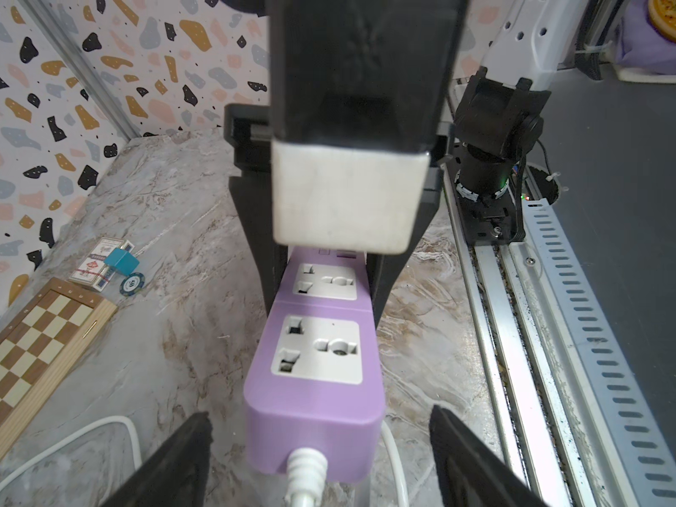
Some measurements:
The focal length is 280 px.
Operator: The gripper should point straight at the power strip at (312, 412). How far must it move in each in-plane direction? (in cm)
Robot: left by 0.3 and up by 2.3
